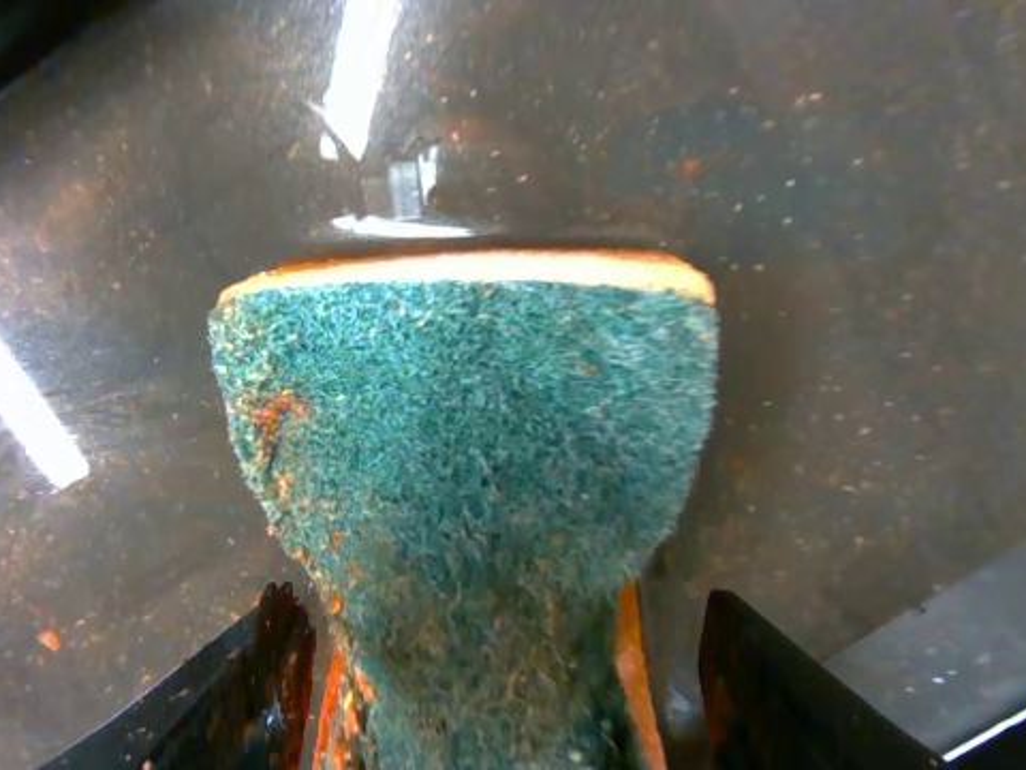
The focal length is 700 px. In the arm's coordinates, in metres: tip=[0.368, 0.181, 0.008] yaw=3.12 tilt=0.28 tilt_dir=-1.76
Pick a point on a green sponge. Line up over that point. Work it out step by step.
Green sponge: at (460, 471)
Where the gripper would land: (499, 632)
Gap right in the picture ~ -0.005 m
Gap up in the picture ~ 0.027 m
Picture right, in the arm's axes = (cos(yaw), sin(yaw)) = (cos(3.12), sin(3.12)) = (-1.000, 0.022)
Picture up, in the arm's axes = (-sin(yaw), cos(yaw)) = (-0.022, -1.000)
Move = gap right * picture right + gap up * picture up = -0.005 * (-1.000, 0.022) + 0.027 * (-0.022, -1.000) = (0.004, -0.027) m
Goal = tip + move = (0.368, 0.181) + (0.004, -0.027) = (0.372, 0.154) m
Length of the move = sqrt(0.004**2 + (-0.027)**2) = 0.027 m
Lined up before the move (within 0.02 m)? 0.027 >= 0.02, so no
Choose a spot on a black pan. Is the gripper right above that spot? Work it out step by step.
Black pan: at (933, 255)
Where the gripper would land: (499, 632)
Gap right in the picture ~ 0.067 m
Gap up in the picture ~ 0.051 m
Picture right, in the arm's axes = (cos(yaw), sin(yaw)) = (cos(3.12), sin(3.12)) = (-1.000, 0.022)
Picture up, in the arm's axes = (-sin(yaw), cos(yaw)) = (-0.022, -1.000)
Move = gap right * picture right + gap up * picture up = 0.067 * (-1.000, 0.022) + 0.051 * (-0.022, -1.000) = (-0.068, -0.050) m
Goal = tip + move = (0.368, 0.181) + (-0.068, -0.050) = (0.300, 0.131) m
Length of the move = sqrt((-0.068)**2 + (-0.050)**2) = 0.084 m
Lined up (within 0.02 m)? 0.084 >= 0.02, so no
